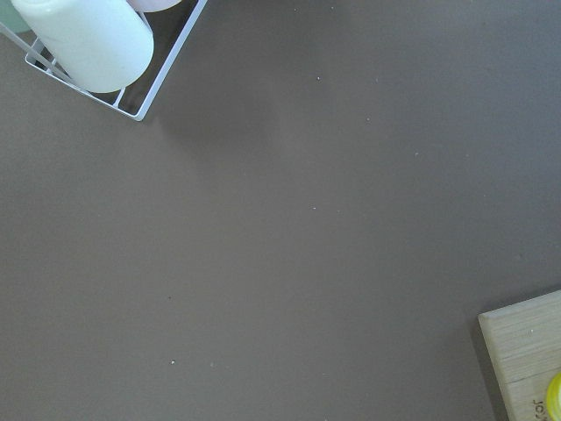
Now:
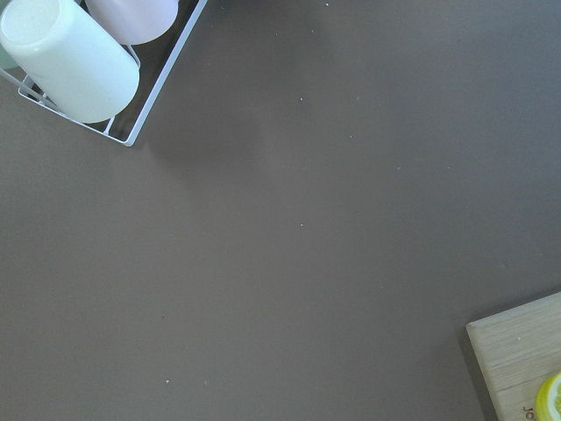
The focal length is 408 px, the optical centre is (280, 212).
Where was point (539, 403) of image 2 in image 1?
[550, 396]
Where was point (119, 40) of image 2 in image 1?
[134, 6]
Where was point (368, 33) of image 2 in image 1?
[390, 12]
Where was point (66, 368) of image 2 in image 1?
[69, 346]
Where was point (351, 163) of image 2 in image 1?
[368, 146]
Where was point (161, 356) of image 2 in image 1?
[167, 337]
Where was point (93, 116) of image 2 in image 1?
[103, 85]
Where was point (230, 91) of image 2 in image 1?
[244, 67]
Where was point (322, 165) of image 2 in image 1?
[337, 147]
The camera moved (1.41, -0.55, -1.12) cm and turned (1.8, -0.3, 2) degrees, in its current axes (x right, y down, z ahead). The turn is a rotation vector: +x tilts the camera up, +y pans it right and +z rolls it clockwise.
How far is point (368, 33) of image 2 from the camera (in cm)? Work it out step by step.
Match in image 1: (390, 12)
Lens distortion: small
Corrected for the turn = (390, 12) rotated by (-1.8, 0.3, -2) degrees = (384, 24)
Disparity in x = 384 - 368 = 16 px
Pixels from centre = 384 - 280 = 104 px
Depth = (focal length · move right - pixels from centre · move ahead) / disparity = (408 · 1.41 - 104 · (-1.12)) / 16 = (575.28 - (-116.48)) / 16 = 691.76 / 16 = 43.2 cm
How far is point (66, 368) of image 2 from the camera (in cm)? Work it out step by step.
Match in image 1: (69, 346)
Lens distortion: small
Corrected for the turn = (69, 346) rotated by (-1.8, 0.3, -2) degrees = (74, 367)
Disparity in x = 74 - 66 = 8 px, too small to triangulate
Depth ≈ 40.1 cm
